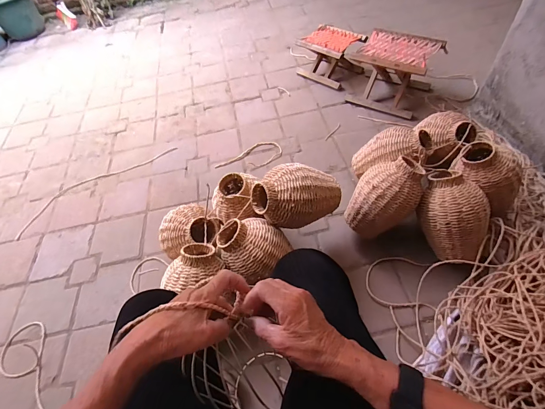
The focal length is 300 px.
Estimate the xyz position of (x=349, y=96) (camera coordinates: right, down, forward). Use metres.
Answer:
(0.382, -0.535, 1.488)

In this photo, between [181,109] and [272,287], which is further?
[181,109]

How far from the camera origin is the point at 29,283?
40.91 inches

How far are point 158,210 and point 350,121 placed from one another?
0.928 m

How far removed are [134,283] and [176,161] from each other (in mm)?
579

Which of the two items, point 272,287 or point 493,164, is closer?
point 272,287

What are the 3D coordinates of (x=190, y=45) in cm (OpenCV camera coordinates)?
(-56.3, -108.7, 205.4)

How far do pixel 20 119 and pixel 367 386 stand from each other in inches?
87.91

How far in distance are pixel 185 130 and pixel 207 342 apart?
1.335 metres

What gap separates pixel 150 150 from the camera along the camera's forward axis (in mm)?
1431

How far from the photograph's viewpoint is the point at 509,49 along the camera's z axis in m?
1.120

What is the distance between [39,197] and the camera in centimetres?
130.9

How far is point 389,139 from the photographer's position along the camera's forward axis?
96.7 centimetres

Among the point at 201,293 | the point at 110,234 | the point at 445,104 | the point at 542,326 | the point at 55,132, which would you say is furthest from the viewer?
the point at 55,132

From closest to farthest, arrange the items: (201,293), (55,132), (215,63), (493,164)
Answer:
(201,293)
(493,164)
(55,132)
(215,63)

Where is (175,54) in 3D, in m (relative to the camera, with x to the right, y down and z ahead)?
(-0.650, -1.003, 2.000)

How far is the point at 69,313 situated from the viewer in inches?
37.65

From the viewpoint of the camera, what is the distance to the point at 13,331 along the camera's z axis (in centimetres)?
93.8

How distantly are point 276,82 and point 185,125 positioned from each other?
572 millimetres

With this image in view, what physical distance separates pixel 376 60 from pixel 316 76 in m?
0.405

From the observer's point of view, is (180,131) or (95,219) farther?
(180,131)

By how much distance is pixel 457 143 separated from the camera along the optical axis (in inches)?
37.10

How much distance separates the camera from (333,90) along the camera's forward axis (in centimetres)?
156.1
